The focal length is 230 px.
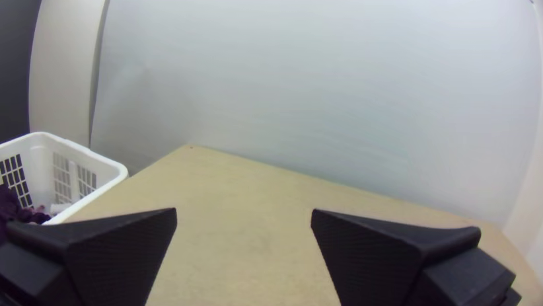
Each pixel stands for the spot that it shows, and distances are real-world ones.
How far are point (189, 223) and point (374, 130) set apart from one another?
49.9cm

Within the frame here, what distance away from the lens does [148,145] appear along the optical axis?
0.598 metres

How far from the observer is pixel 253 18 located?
47.9cm

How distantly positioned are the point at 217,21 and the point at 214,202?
17.13 inches

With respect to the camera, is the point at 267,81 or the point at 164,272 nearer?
the point at 164,272

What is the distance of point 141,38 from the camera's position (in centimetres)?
50.1

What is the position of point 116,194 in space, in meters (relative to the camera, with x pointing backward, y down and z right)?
(-0.251, 0.056, -0.206)

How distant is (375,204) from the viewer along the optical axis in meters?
0.427

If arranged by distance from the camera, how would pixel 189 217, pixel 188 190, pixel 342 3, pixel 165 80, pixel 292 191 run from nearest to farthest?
pixel 189 217 → pixel 188 190 → pixel 292 191 → pixel 342 3 → pixel 165 80

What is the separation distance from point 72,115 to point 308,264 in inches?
34.86

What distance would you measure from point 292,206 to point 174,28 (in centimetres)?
51.5

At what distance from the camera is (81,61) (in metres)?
0.525

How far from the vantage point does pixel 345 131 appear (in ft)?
1.845

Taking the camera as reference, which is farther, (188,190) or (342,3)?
(342,3)

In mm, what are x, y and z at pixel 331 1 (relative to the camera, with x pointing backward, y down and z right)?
(-456, -367, 160)

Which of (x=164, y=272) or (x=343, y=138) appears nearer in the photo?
(x=164, y=272)

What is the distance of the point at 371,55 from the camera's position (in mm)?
495

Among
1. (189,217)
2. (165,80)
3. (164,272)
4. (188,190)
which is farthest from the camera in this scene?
(165,80)

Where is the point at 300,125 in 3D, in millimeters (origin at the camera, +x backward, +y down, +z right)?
(-563, -67, 72)

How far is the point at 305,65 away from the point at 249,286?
47.7 cm

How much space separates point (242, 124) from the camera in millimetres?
569

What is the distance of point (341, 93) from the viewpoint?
1.745 feet

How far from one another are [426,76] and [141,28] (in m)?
0.798
